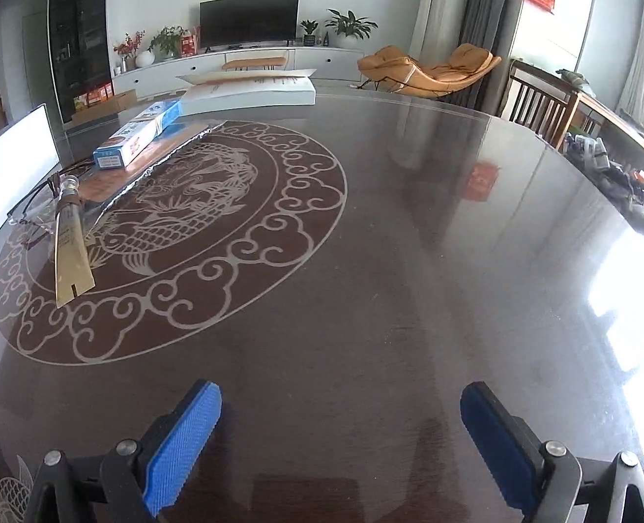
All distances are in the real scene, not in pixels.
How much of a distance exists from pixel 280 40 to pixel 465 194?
293.8 cm

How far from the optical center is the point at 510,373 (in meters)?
0.129

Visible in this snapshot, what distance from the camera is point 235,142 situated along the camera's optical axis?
298 millimetres

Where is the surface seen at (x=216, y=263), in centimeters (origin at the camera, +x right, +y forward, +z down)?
(-6.3, 17.3, 0.0)

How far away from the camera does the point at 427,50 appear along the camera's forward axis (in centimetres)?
208.1

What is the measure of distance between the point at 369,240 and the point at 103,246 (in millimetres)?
192

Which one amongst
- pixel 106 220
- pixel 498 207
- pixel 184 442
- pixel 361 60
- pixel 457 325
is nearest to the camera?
pixel 184 442

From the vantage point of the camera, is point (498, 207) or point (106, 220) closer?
point (106, 220)

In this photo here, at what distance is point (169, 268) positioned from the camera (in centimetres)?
16.8

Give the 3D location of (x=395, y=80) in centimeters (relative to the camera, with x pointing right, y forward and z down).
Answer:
(44.1, 164.4, -117.4)

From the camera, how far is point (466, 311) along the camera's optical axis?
156mm

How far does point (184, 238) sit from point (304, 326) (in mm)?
105

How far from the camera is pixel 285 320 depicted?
0.148 m

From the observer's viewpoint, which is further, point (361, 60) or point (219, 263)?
point (361, 60)

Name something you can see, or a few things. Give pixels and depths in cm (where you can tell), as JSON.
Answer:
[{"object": "wooden chair", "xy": [538, 101], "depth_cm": 148.5}, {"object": "cluttered side table", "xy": [629, 177]}, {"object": "tube", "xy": [71, 251]}]

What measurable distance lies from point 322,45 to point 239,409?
305.6cm

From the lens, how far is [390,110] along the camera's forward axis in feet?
1.365

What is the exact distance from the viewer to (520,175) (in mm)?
311
